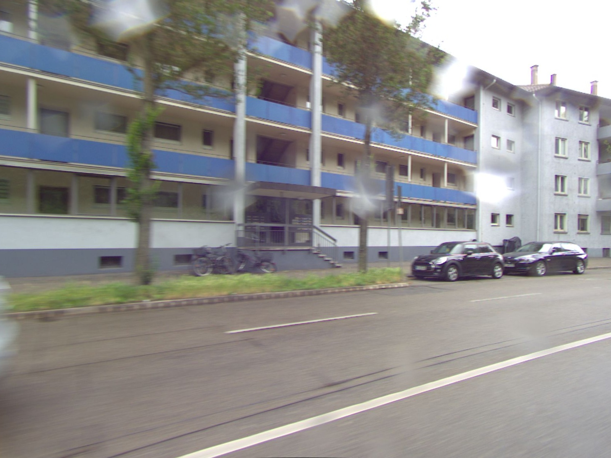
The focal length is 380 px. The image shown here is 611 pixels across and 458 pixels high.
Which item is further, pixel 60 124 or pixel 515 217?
pixel 515 217

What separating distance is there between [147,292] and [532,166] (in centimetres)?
2876

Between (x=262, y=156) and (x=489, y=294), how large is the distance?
42.1 ft

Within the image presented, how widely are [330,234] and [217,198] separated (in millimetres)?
5597

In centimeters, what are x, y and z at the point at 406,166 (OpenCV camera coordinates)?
(576, -343, 2152)

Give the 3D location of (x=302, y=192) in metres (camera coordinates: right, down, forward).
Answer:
(-0.12, -1.50, 16.02)

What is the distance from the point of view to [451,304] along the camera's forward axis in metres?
8.16

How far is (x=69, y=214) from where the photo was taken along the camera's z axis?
1198 cm

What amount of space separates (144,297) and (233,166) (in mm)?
7944

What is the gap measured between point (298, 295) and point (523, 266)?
11.3 m

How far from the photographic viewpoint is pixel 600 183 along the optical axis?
103 ft

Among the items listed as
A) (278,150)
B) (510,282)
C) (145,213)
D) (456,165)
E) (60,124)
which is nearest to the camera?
(145,213)

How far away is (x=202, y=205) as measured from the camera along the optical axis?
16107 mm

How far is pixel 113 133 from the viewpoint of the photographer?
13895 millimetres

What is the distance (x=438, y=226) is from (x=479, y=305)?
15677 mm

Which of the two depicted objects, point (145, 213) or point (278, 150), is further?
point (278, 150)

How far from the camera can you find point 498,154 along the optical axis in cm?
2710

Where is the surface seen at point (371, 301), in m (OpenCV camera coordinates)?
(1.49, 1.57, 8.44)

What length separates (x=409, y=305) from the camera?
7.97 metres

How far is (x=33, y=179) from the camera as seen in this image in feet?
41.0

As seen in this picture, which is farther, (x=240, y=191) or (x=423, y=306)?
(x=240, y=191)

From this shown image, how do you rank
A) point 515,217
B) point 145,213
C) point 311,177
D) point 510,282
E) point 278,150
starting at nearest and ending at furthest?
1. point 145,213
2. point 510,282
3. point 311,177
4. point 278,150
5. point 515,217

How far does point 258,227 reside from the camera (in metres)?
15.8
